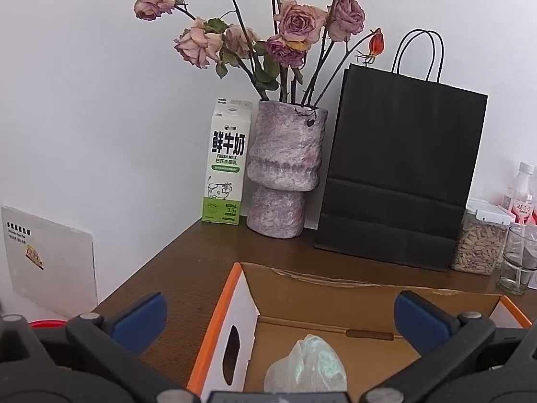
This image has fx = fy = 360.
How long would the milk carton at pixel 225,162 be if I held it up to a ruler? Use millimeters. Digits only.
233
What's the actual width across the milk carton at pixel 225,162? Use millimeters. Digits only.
71
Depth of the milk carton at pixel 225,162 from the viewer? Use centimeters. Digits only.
65.3
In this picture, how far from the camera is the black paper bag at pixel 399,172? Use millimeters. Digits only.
592
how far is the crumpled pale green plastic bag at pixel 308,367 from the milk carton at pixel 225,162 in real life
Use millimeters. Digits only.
461
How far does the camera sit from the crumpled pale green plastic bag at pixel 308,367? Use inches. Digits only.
10.2
